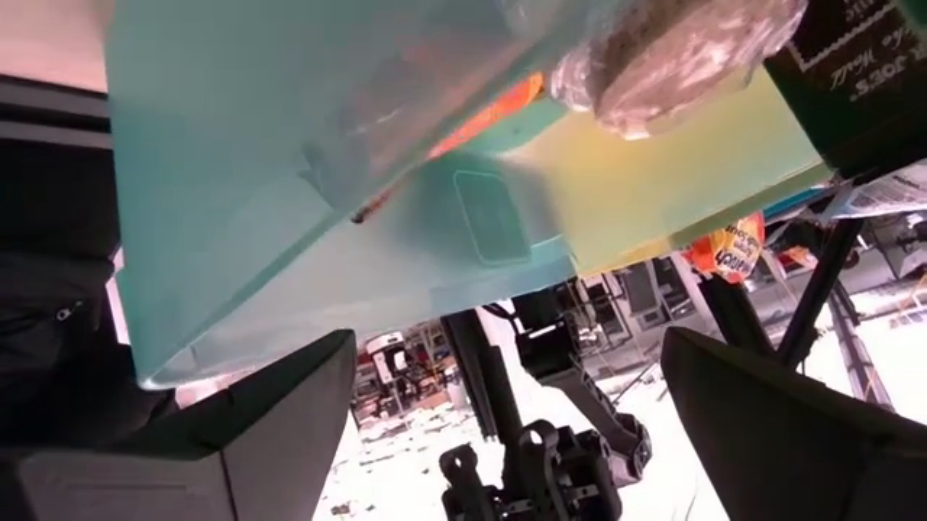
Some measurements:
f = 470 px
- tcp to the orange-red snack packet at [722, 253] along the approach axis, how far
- Around 30.2 centimeters to go.
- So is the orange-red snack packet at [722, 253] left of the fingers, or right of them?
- Going by the photo, right.
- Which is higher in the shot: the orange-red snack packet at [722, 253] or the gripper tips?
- The orange-red snack packet at [722, 253] is higher in the shot.
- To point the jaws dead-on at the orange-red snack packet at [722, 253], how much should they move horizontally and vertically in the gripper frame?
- The gripper should go 21.8 centimeters right and 7.8 centimeters down.
